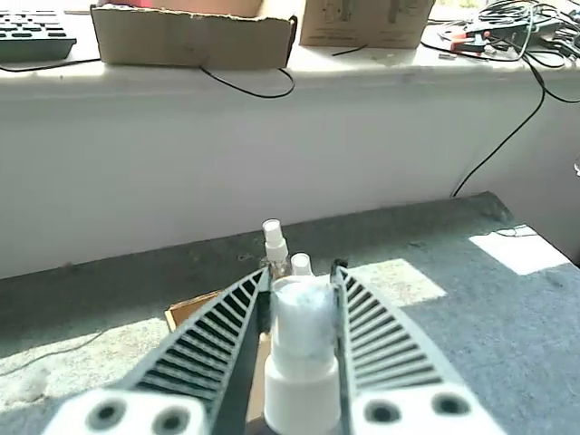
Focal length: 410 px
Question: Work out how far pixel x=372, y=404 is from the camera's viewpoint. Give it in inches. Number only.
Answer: 3

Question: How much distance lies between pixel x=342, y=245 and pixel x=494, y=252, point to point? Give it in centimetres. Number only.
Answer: 26

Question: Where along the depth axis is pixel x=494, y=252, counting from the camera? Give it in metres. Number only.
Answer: 0.67

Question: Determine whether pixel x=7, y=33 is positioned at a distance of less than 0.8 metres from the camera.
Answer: Yes.

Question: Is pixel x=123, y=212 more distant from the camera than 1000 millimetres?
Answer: No.

